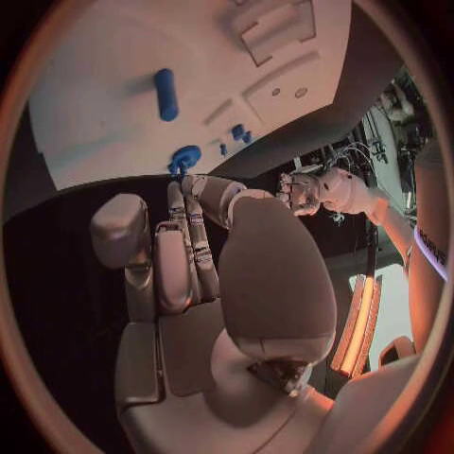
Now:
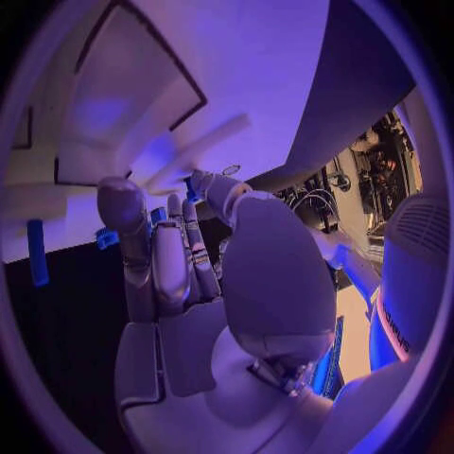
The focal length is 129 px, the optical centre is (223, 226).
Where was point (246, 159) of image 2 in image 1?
[310, 86]
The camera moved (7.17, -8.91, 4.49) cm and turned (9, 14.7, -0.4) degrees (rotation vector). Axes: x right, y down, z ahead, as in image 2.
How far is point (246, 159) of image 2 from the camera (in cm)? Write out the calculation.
Match in image 1: (310, 86)
Lens distortion: too large to triangulate
Depth ≈ 14.0 cm
